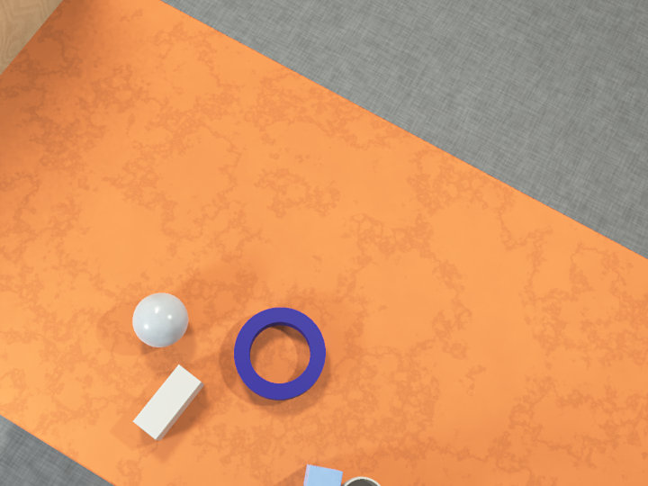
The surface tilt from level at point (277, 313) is 0°.
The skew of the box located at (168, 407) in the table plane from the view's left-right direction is 54°.
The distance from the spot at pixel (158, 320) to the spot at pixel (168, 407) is 4.1 inches.
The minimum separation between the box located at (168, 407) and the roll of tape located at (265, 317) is 1.7 inches.
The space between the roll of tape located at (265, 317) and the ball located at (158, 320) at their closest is 2.4 inches.
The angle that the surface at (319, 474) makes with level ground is 0°.
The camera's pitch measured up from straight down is 18°.
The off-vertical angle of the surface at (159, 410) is 90°.
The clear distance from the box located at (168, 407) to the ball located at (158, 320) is 1.0 inches.
